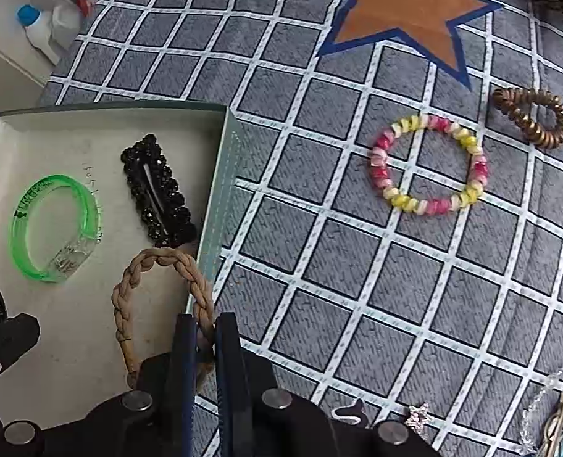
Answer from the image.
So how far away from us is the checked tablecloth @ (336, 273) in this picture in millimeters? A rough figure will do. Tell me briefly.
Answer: Depth: 211 mm.
